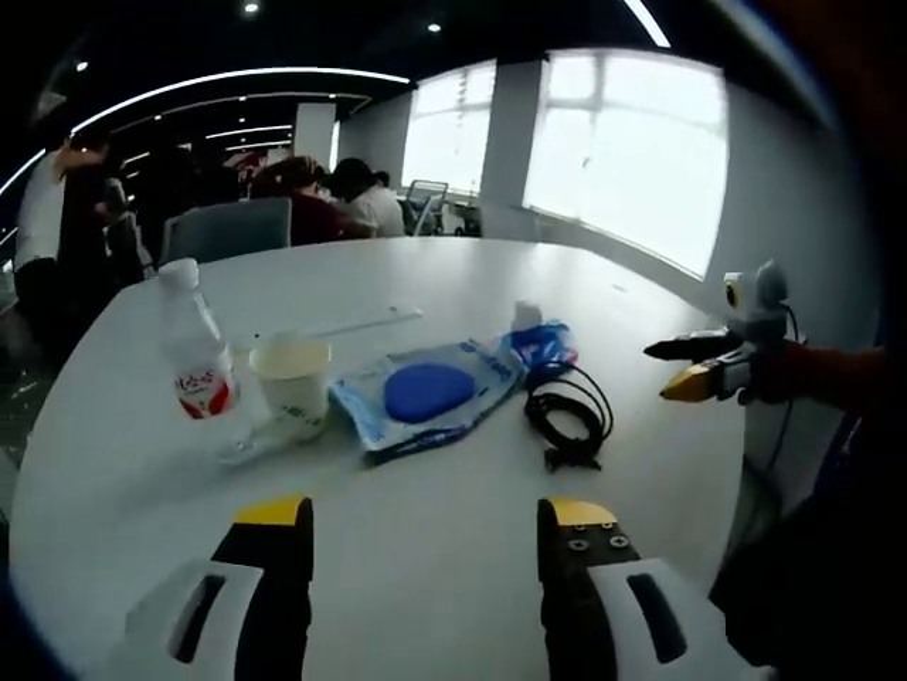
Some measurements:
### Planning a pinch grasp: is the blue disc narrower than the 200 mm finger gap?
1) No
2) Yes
2) Yes

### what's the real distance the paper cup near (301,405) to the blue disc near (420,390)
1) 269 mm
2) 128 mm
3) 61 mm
2) 128 mm

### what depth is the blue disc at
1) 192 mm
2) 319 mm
2) 319 mm

